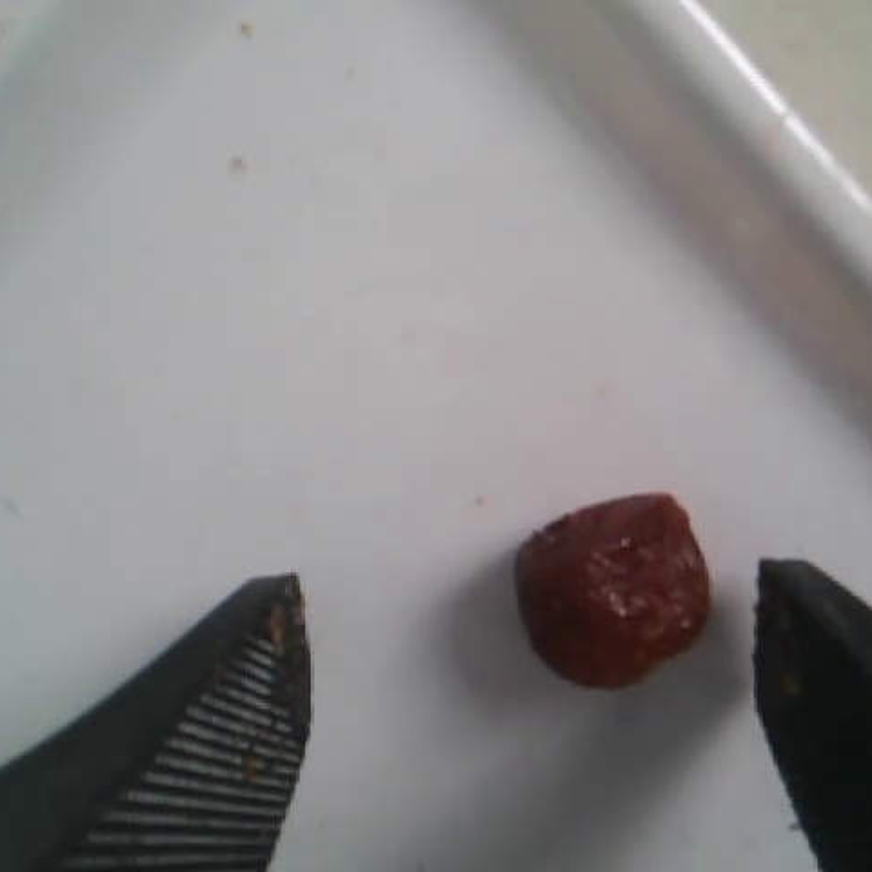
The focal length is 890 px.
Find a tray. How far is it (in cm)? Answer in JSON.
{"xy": [809, 182], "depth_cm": 11.6}
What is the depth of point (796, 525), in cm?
13.0
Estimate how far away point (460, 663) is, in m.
0.14
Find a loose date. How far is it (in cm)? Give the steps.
Location: (613, 589)
Opposite edges: (525, 628), (704, 558)
Apparent size = √((704 - 525)² + (628 - 558)²) = 192 px
True size ≈ 2.6 cm
Distance = focal length · true size / apparent size = 890 · 2.6 / 192 = 12.1 cm
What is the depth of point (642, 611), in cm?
11.3
